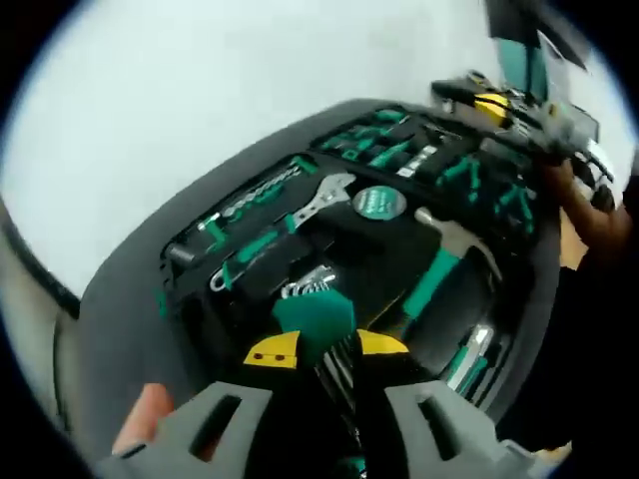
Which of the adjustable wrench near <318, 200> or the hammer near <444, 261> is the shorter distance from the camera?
the hammer
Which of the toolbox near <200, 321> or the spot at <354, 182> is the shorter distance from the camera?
the toolbox near <200, 321>
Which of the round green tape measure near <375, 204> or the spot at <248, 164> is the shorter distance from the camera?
the round green tape measure near <375, 204>
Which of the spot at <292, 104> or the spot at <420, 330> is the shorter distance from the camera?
the spot at <420, 330>
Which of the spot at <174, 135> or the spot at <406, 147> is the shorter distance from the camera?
the spot at <406, 147>
